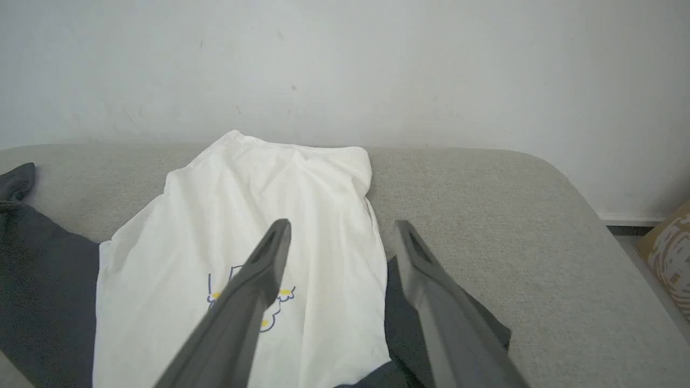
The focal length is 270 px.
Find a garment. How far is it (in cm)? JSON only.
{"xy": [255, 182], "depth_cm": 35.8}
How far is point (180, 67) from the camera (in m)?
0.498
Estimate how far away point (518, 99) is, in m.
0.487
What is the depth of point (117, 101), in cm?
56.2
